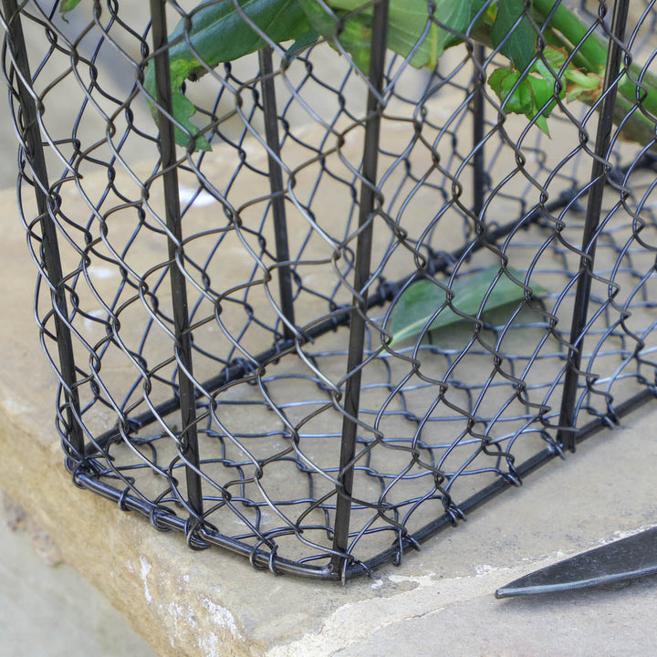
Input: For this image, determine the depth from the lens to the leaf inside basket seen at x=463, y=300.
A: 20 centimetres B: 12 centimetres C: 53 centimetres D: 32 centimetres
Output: C
